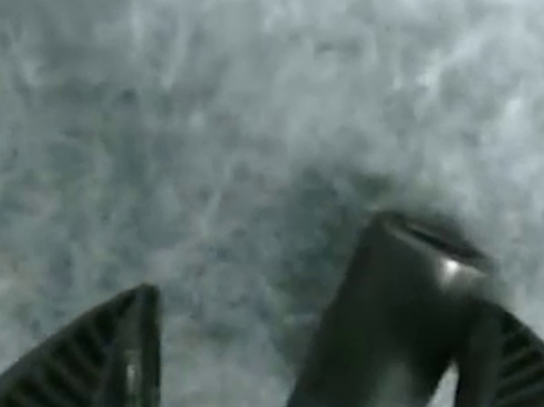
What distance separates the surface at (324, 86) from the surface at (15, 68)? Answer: Close to 4.9 centimeters.
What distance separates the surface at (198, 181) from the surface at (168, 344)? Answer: Close to 2.7 centimeters.
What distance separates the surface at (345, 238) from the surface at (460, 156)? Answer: Close to 2.0 centimeters.
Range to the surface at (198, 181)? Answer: Maybe 12.6 centimeters.
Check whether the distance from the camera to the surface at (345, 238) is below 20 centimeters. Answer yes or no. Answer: yes
